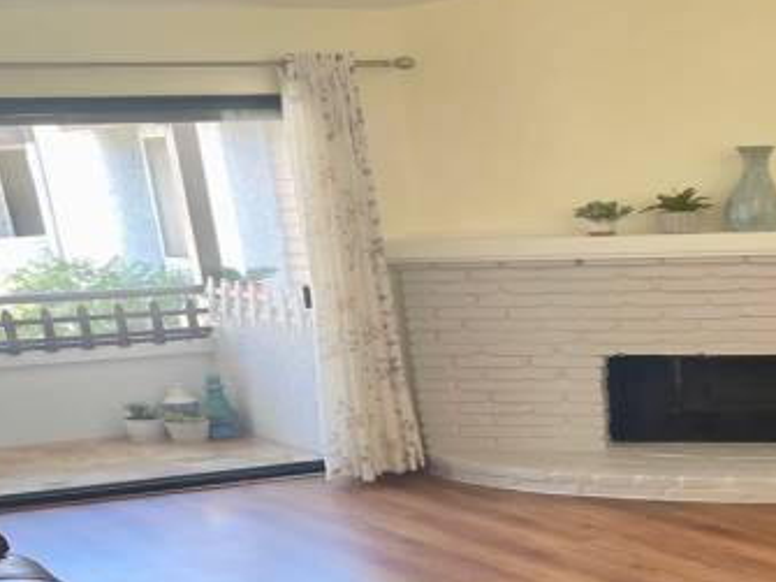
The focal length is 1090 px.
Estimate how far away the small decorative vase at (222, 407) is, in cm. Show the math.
Edge pixels: (215, 374), (229, 440)
Actual size: about 38.1 cm
Size in the image = sqrt((229 - 215)^2 + (440 - 374)^2) = 67 px
Distance from the camera = focal length * actual size / size in the image = 1090 * 38.1 / 67 = 619.8 cm
